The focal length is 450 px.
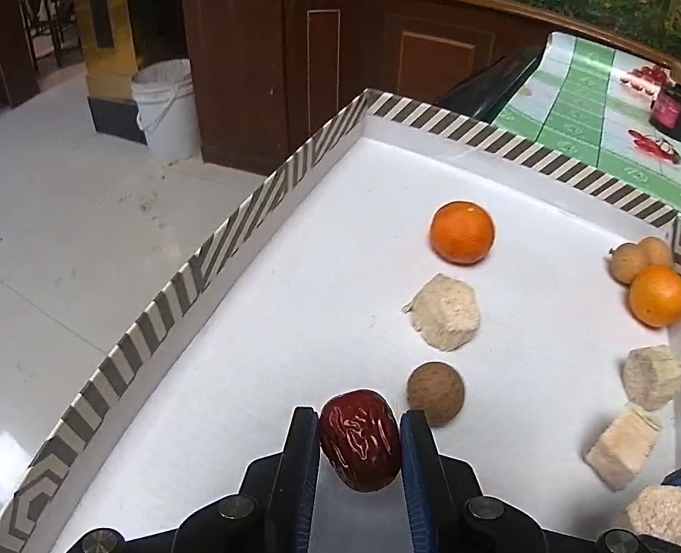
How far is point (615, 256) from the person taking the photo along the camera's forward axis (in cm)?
22.3

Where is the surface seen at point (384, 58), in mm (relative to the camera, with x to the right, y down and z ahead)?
(133, -702, 1324)

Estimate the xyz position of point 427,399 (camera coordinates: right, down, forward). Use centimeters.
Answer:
(3.0, 4.3, 15.1)

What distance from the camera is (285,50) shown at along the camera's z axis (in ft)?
4.243

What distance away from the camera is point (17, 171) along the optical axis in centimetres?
183.7

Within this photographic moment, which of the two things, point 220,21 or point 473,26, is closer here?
point 473,26

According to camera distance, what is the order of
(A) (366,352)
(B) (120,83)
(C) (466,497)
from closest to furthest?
(C) (466,497)
(A) (366,352)
(B) (120,83)

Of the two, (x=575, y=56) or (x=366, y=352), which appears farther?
(x=575, y=56)

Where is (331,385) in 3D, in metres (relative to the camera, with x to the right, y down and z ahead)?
(-0.004, 0.042, 0.170)

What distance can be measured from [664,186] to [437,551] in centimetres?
40.2

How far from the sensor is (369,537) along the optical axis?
0.130 m

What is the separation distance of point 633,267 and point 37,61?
479.6 centimetres

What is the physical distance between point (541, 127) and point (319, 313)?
0.314m

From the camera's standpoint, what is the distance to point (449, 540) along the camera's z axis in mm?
69

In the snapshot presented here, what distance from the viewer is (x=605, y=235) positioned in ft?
0.840

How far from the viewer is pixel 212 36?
1.337m

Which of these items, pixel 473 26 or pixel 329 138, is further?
pixel 473 26

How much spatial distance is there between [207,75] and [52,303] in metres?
0.938

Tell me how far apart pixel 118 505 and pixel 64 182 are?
2021mm

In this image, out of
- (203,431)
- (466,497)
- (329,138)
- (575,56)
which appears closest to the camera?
(466,497)

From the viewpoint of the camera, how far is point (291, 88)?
1.400 meters

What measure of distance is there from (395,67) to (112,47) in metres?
1.284

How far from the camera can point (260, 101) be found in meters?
1.453
